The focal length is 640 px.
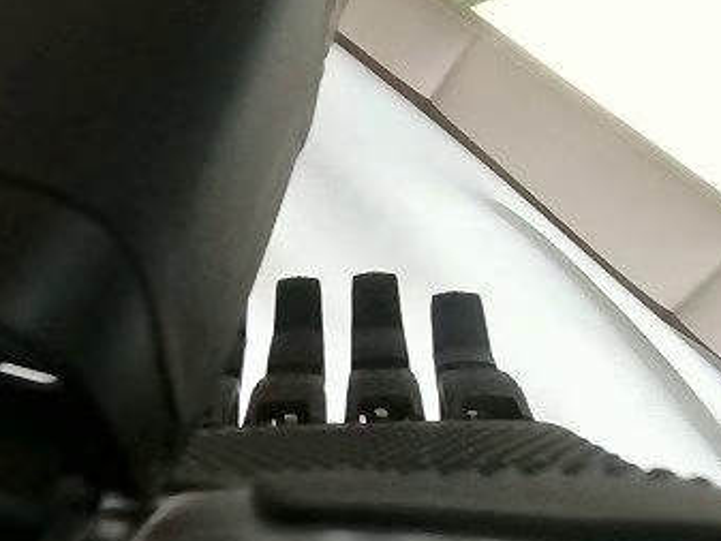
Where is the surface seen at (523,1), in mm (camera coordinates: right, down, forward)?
(140, -236, 581)

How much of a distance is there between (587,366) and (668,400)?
0.187 feet

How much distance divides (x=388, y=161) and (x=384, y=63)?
10.4 centimetres

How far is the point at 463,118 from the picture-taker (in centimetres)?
50.5

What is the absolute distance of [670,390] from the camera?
429mm

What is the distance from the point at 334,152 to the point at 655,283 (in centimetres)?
27.4

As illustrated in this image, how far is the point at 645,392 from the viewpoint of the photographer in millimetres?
416

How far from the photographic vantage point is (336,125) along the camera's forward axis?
17.07 inches

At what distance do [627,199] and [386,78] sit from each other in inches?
8.03

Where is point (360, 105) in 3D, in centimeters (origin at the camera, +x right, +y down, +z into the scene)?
(-0.1, -11.6, 45.2)

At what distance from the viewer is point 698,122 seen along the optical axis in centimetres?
59.1

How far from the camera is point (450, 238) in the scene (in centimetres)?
42.0

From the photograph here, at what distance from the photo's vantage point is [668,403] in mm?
421

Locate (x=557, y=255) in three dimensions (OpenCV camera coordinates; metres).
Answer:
(0.131, -0.011, 0.452)

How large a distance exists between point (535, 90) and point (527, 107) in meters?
0.013

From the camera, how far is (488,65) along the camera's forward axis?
48.8 cm

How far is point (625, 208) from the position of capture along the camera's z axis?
512mm
